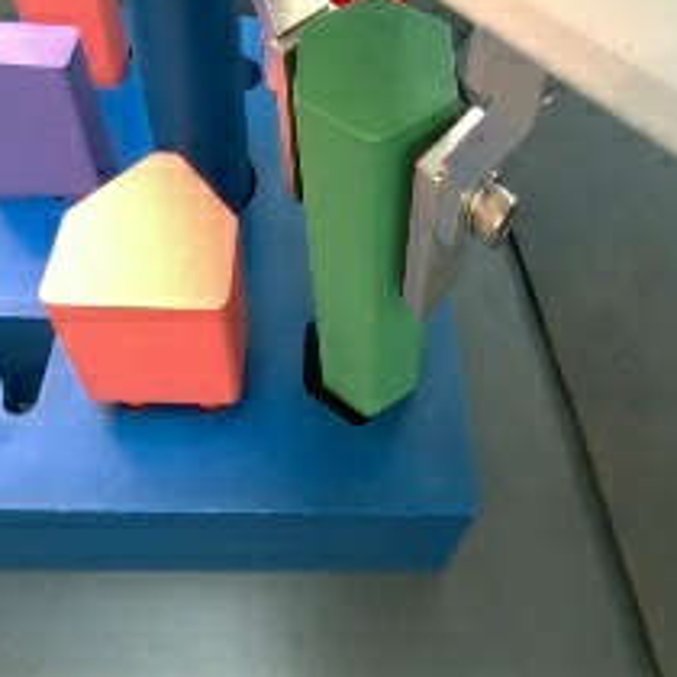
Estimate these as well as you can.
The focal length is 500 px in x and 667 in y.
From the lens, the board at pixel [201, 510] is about 16.9 cm away.
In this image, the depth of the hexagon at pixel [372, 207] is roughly 12.1 cm.
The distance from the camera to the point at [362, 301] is 14.5 cm.
